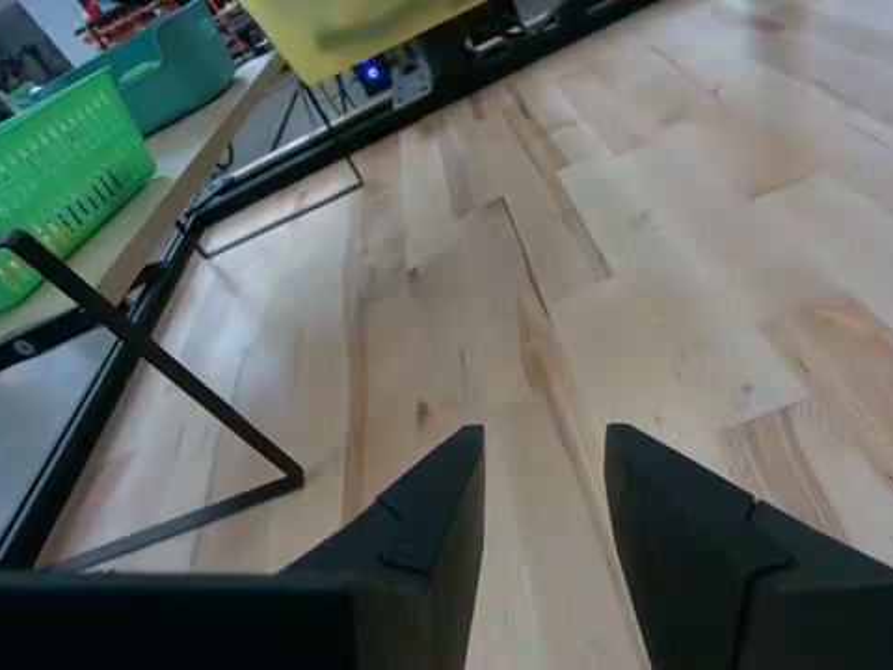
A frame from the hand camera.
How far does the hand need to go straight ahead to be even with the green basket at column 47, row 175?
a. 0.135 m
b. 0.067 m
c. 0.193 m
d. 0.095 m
c
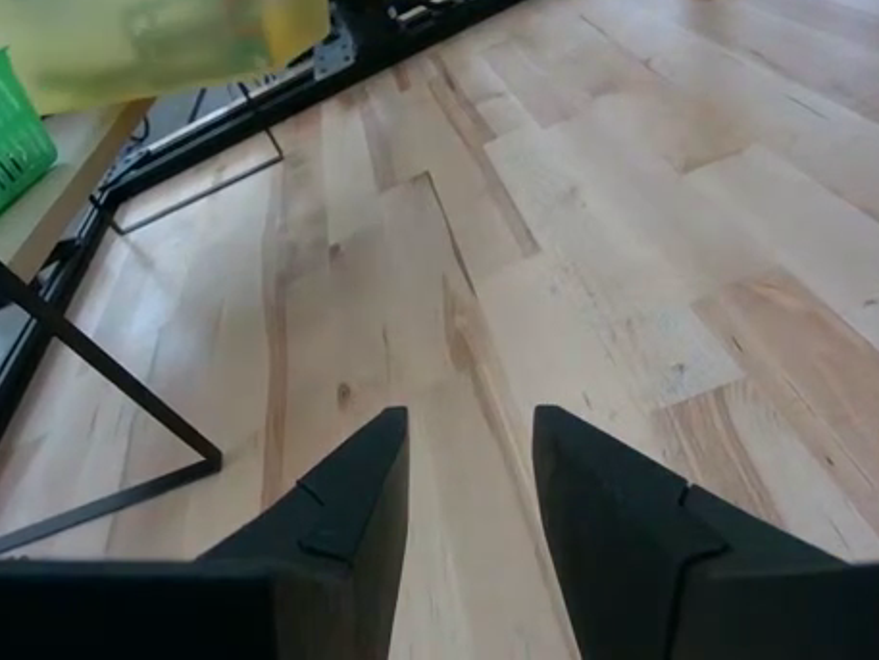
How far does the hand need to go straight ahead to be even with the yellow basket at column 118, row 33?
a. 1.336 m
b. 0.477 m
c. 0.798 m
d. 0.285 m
d
